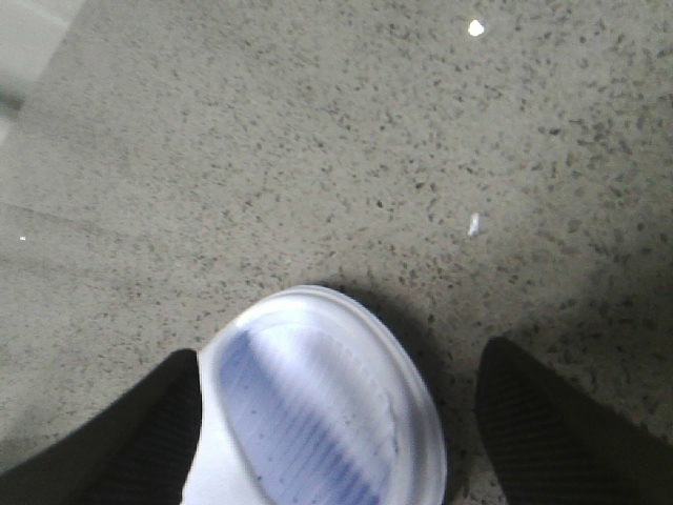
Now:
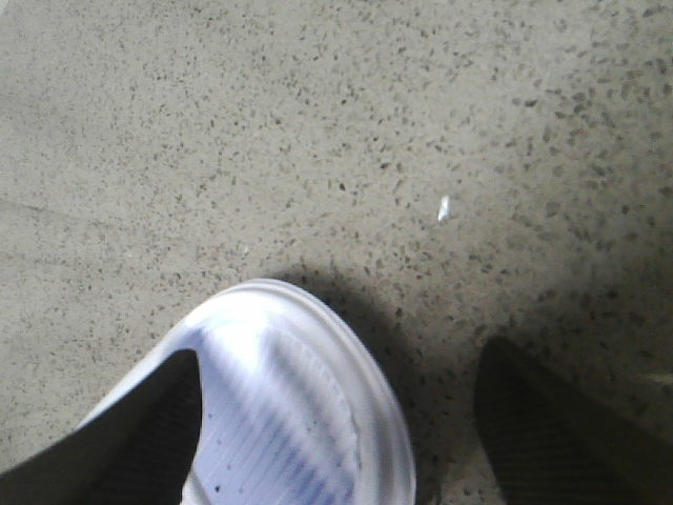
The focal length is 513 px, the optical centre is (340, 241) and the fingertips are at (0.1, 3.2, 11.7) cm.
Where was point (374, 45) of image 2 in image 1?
[412, 78]
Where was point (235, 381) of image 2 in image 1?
[278, 379]
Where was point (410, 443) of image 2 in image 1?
[442, 434]
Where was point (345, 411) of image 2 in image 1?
[382, 404]
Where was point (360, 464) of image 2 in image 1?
[397, 449]
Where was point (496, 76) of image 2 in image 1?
[524, 107]
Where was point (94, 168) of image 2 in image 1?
[145, 185]
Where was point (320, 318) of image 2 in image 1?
[360, 319]
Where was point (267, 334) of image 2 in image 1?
[310, 334]
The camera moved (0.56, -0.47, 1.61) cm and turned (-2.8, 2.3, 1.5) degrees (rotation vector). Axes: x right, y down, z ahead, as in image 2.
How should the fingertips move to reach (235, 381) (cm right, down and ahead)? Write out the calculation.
Match in image 1: (278, 379)
Lens distortion: small
Corrected for the turn = (278, 379) rotated by (2.8, -2.3, -1.5) degrees = (261, 355)
Disparity in x = 261 − 235 = 26 px
Pixels from centre = 261 − 340 = -79 px
Depth = (focal length × move right − pixels from centre × move ahead) / disparity = (513 × 0.56 − (-79) × 1.61) / 26 = (287.28 − (-127.19)) / 26 = 414.47 / 26 = 15.9 cm
Right of the camera = (x − centre x) × depth / focal length = (235 − 340) × 15.9 / 513 = -3.3 cm
Down from the camera = (y − centre y) × depth / focal length = (381 − 241) × 15.9 / 513 = 4.3 cm
Offset = (right, down, depth) − fingertips = (-3.3, 4.3, 15.9) − (0.1, 3.2, 11.7) = (-3.4, 1.1, 4.2) cm
Would the fingertips close on that exact spot? no
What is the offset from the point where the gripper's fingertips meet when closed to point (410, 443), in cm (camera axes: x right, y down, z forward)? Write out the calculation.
Match in image 1: (442, 434)
Lens distortion: small
Corrected for the turn = (442, 434) rotated by (2.8, -2.3, -1.5) degrees = (424, 402)
Disparity in y = 402 − 443 = -41 px
Pixels from centre = 402 − 241 = 161 px
Depth = (focal length × move down − pixels from centre × move ahead) / disparity = (513 × (-0.47) − 161 × 1.61) / (-41) = (-241.11 − 259.21) / (-41) = -500.32 / (-41) = 12.2 cm
Right of the camera = (x − centre x) × depth / focal length = (410 − 340) × 12.2 / 513 = 1.7 cm
Down from the camera = (y − centre y) × depth / focal length = (443 − 241) × 12.2 / 513 = 4.8 cm
Offset = (right, down, depth) − fingertips = (1.7, 4.8, 12.2) − (0.1, 3.2, 11.7) = (1.6, 1.6, 0.5) cm
Would the fingertips close on that exact spot? maybe
